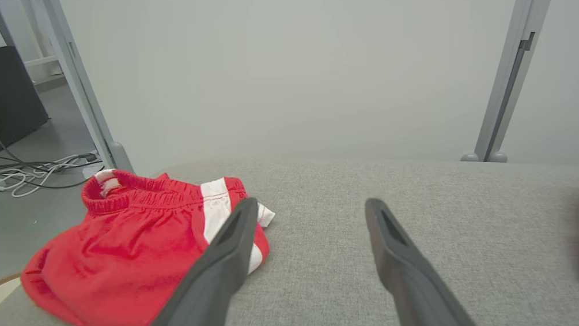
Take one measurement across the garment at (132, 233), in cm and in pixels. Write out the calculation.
Actual size ≈ 14.3 cm
Edges: (66, 321), (173, 180)
Size in pixels = √((173 − 66)² + (321 − 180)²) = 177 px
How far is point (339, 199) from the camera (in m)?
0.31
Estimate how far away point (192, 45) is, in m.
0.62
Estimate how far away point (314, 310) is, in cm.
19.8
